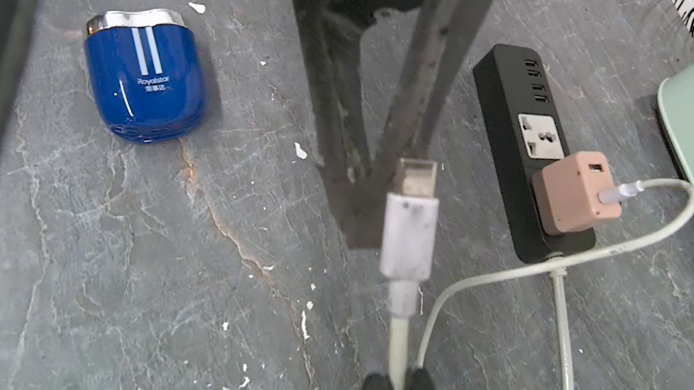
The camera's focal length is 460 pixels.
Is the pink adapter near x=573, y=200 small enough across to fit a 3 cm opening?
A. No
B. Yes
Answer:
A. No
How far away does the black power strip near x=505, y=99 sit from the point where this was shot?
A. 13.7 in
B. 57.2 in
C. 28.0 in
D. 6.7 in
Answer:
A. 13.7 in
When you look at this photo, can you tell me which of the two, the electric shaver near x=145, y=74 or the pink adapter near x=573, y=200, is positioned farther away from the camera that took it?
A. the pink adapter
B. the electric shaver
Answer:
A. the pink adapter
